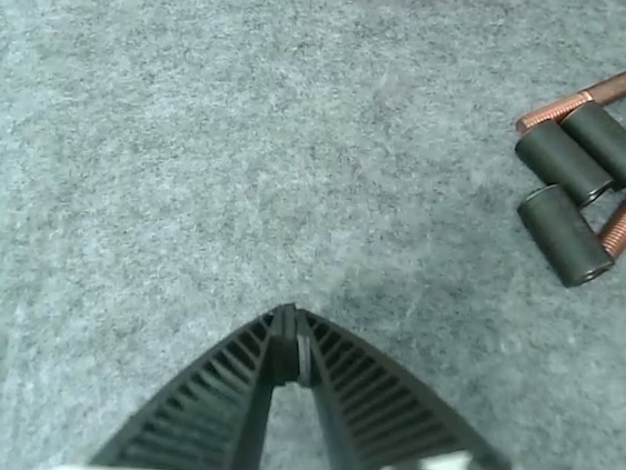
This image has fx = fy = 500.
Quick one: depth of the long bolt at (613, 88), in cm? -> 20.5 cm.
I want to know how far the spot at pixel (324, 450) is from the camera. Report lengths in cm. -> 15.9 cm.
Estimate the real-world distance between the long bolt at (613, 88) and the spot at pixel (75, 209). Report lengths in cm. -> 22.4 cm.
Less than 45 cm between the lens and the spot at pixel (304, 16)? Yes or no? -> Yes.
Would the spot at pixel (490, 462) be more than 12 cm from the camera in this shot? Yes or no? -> No.
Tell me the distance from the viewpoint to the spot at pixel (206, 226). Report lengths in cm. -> 19.6 cm.
